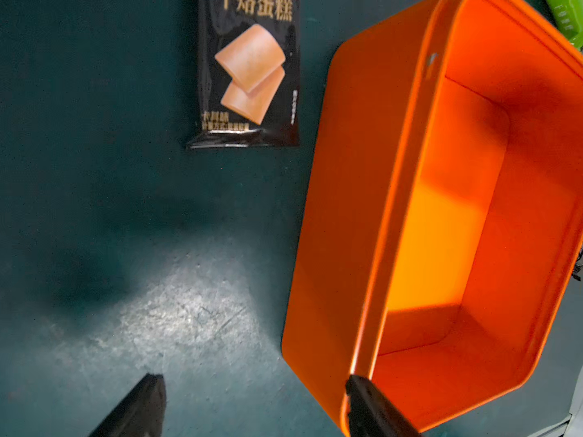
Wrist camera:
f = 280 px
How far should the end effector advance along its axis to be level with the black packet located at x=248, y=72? The remaining forward travel before the fingers are even with the black packet located at x=248, y=72 is 5.9 centimeters.
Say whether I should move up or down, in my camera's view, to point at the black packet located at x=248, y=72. In this camera frame, the fingers aim at the black packet located at x=248, y=72 once they move up.
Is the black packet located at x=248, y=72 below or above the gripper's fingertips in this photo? In the photo, the black packet located at x=248, y=72 is above the gripper's fingertips.
